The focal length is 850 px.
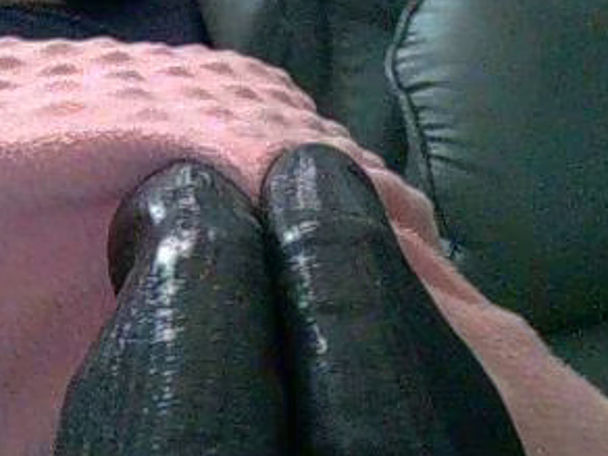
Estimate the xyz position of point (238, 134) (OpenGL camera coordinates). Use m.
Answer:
(-0.009, 0.013, -0.118)

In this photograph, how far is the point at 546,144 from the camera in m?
0.504

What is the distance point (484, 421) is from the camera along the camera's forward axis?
0.216ft

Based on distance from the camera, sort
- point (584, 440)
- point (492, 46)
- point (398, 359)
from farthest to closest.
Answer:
point (492, 46) > point (584, 440) > point (398, 359)

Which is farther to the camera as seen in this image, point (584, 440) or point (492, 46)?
point (492, 46)

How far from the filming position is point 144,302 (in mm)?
68

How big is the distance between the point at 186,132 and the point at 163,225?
0.105 ft

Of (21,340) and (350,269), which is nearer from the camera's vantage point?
(350,269)

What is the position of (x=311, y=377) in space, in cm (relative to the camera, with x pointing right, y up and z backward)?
(0.0, -1.1, -6.6)

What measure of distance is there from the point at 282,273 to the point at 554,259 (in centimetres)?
44.7

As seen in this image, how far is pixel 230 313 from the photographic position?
6.7 cm

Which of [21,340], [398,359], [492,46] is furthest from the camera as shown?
[492,46]

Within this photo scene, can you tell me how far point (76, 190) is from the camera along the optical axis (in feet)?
0.327

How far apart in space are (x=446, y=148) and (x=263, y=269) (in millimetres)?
453

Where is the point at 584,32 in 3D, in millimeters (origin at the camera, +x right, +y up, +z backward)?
(172, 122, -542)

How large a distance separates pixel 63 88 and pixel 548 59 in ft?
1.431

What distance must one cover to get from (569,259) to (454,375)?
1.494 ft

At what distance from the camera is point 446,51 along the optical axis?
0.552m

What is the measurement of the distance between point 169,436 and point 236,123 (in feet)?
0.238

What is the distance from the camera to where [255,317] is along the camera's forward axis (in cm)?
6.8

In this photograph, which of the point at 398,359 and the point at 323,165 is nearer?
the point at 398,359

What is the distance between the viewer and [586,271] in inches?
19.93

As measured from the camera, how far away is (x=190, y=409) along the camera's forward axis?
59 millimetres
